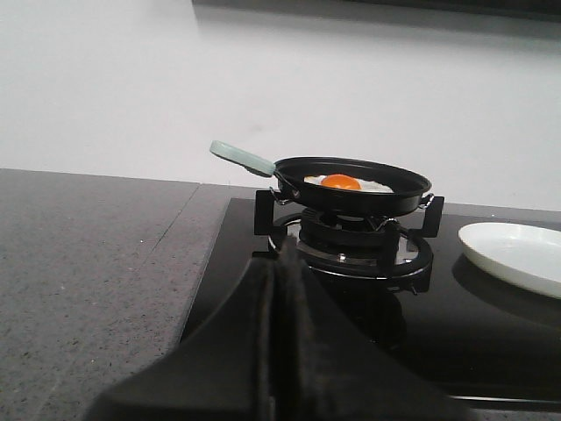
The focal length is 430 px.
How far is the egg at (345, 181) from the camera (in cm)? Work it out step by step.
Real size ~ 9.4 cm
Edge pixels: (304, 177), (389, 187)
Size in the image = sqrt((389 - 304)**2 + (187 - 177)**2) = 86 px
Distance from the camera = focal length * real size / size in the image = 430 * 9.4 / 86 = 47.0 cm
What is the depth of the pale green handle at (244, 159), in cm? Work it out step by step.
Real size ~ 6.0 cm
Edge pixels: (211, 145), (273, 172)
Size in the image = sqrt((273 - 211)**2 + (172 - 145)**2) = 68 px
Distance from the camera = focal length * real size / size in the image = 430 * 6.0 / 68 = 37.9 cm
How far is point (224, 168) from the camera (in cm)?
74.4
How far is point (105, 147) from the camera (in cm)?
72.9
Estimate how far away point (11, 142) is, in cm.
72.3
